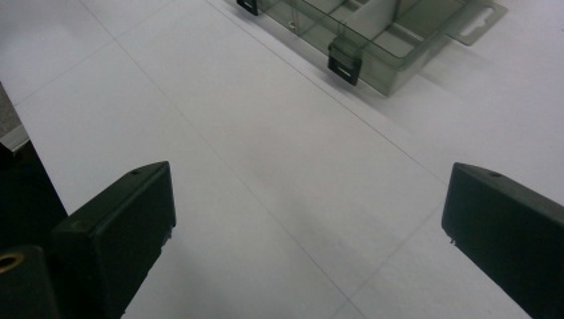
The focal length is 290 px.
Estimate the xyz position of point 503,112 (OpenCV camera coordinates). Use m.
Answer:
(0.152, -0.032, 0.196)

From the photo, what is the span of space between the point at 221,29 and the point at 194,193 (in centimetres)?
15.7

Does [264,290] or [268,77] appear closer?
[264,290]

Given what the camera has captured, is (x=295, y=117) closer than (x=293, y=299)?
No

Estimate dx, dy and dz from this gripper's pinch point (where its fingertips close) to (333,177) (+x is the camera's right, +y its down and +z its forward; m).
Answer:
(0.026, 0.006, 0.081)

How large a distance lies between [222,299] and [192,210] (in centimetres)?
6.0

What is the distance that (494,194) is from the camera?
0.07 metres

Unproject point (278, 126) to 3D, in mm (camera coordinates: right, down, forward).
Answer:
(-2, -24, 214)

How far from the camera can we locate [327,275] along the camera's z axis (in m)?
0.17

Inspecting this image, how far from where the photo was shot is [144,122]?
23.2 cm

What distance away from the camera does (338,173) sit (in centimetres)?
19.3

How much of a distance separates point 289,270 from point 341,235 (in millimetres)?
38

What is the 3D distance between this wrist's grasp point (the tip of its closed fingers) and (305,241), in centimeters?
7.9

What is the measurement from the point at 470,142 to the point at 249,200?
0.15 meters

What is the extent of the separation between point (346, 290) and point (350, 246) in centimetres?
2.5

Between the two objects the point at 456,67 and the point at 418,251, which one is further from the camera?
the point at 456,67

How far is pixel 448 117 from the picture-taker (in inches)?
7.86

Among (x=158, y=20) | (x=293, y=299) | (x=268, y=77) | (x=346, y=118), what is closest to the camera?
(x=293, y=299)

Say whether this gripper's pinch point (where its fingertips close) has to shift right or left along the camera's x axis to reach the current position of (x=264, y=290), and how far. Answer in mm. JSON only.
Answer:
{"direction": "left", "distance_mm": 19}

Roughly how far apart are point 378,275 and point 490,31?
0.685 ft

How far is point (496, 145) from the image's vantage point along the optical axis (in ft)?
0.61

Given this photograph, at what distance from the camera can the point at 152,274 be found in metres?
0.18

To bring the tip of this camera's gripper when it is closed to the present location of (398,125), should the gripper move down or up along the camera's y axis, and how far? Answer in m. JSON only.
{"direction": "up", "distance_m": 0.030}

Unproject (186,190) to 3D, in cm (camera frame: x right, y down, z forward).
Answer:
(-6.6, 2.2, 20.3)

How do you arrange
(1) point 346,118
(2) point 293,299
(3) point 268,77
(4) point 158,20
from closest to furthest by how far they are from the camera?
(2) point 293,299 < (1) point 346,118 < (3) point 268,77 < (4) point 158,20

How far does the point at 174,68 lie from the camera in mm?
253

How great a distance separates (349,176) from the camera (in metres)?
0.19
